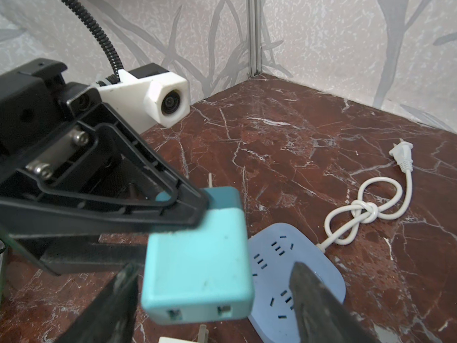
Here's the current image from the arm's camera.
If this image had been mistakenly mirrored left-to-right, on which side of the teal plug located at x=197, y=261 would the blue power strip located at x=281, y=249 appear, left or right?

Left.

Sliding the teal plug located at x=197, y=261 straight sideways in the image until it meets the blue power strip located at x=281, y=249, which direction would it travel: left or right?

Right.

